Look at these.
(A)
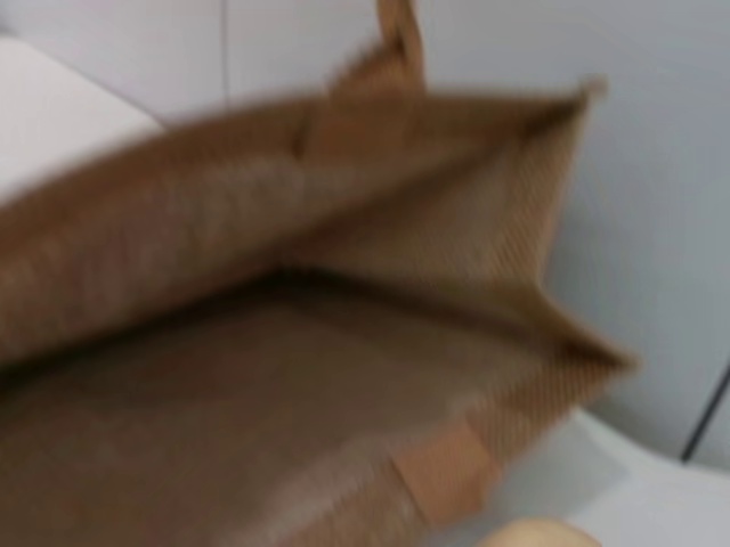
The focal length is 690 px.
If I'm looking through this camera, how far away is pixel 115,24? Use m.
0.644
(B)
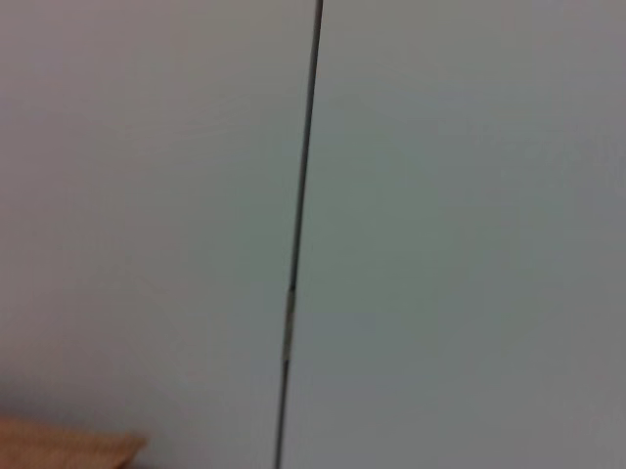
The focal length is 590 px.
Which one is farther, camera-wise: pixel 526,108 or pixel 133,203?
pixel 133,203
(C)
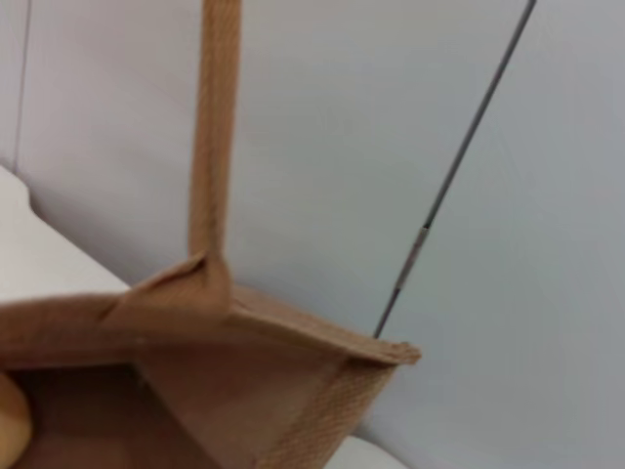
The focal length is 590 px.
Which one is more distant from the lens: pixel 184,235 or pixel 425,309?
pixel 184,235
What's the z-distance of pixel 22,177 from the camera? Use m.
0.595
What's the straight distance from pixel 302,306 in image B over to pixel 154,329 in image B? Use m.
0.107
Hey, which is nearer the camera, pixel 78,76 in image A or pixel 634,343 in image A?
pixel 634,343 in image A
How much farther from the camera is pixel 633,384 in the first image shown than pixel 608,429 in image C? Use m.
0.066
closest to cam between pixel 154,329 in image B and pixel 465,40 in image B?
pixel 465,40 in image B
